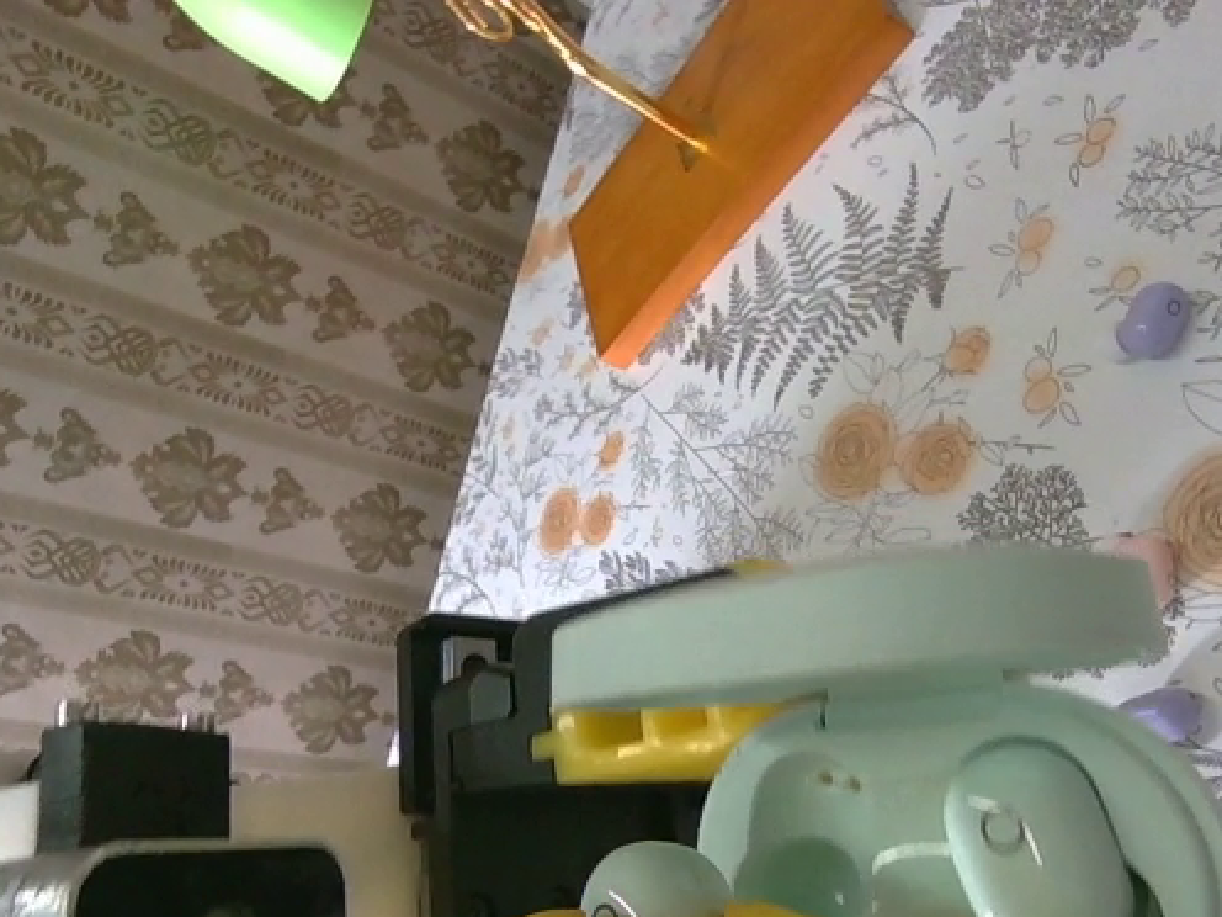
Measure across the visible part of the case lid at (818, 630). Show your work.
Physical span ≈ 5.4 cm
Edge pixels: (553, 661), (1152, 591)
Span in pixels = √((1152 - 553)² + (661 - 591)²) = 603 px
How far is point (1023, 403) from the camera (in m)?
0.322
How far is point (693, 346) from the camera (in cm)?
48.3
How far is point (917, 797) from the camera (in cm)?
10.2
